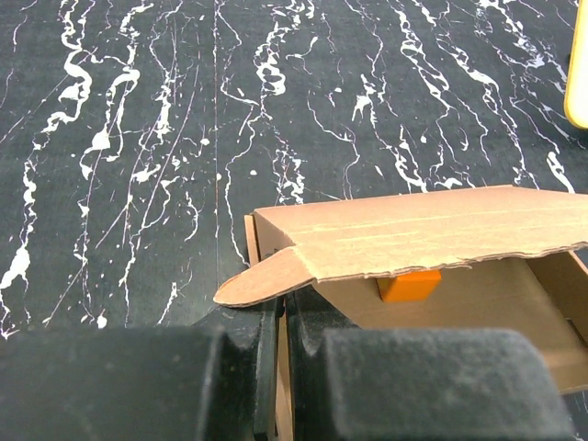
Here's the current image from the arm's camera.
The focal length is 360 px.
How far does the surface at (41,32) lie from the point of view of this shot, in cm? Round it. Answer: 33
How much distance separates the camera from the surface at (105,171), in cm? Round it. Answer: 27
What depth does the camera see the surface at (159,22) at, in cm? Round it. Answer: 36
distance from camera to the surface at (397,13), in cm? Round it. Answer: 41
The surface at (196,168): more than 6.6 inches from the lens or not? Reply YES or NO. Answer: YES.
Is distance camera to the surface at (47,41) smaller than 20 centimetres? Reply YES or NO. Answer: NO.
